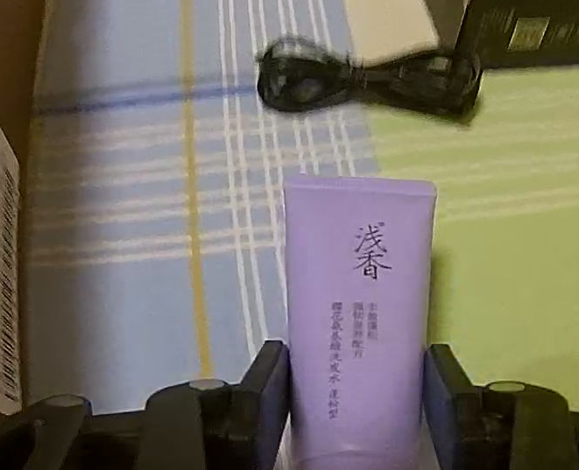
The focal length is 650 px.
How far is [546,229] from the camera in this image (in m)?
0.248

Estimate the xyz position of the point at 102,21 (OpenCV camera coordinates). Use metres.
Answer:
(-0.092, -0.102, 0.297)

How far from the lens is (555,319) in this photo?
0.753 ft

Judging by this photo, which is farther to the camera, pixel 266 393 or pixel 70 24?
pixel 70 24

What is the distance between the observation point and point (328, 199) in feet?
0.475

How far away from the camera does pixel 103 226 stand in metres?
0.247

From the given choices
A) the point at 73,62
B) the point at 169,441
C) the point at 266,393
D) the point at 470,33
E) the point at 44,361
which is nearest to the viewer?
the point at 169,441

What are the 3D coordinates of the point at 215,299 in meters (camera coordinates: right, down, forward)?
(-0.027, 0.023, 0.233)

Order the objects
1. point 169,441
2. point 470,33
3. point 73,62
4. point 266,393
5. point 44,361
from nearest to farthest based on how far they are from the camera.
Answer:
point 169,441 < point 266,393 < point 44,361 < point 470,33 < point 73,62

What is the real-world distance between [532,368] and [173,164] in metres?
0.159

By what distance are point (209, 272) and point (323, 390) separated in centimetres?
10.4

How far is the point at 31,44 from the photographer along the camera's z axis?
271mm

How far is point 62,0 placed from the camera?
0.303m

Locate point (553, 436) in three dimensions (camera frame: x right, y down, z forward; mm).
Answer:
(36, 29, 83)

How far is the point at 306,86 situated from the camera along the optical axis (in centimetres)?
27.1

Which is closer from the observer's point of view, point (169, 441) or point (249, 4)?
point (169, 441)

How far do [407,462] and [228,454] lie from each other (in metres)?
0.054

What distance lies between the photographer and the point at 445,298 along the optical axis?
234 millimetres

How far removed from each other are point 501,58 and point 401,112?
55 millimetres

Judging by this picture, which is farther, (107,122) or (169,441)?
(107,122)

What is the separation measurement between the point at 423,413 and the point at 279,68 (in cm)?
17.0

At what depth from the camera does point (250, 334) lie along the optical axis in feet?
0.747

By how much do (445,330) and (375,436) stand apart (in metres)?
0.095
